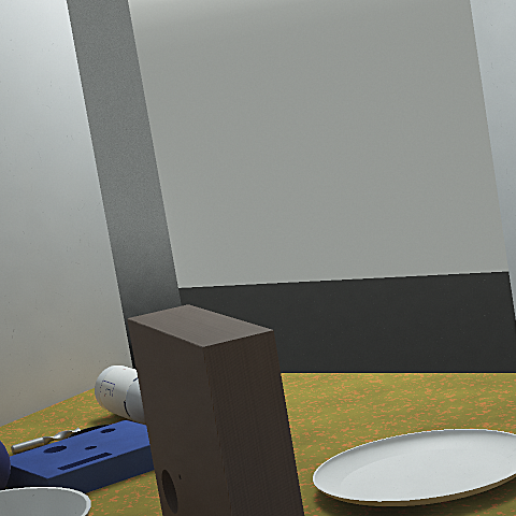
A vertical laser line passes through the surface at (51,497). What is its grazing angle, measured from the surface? 25 degrees
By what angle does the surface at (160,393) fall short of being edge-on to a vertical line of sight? 0 degrees
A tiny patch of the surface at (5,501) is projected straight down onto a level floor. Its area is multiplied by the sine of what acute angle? 27 degrees
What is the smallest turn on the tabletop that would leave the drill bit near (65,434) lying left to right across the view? 29 degrees
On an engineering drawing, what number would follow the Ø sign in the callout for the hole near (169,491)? 3 cm
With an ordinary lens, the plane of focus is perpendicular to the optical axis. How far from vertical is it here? 8 degrees
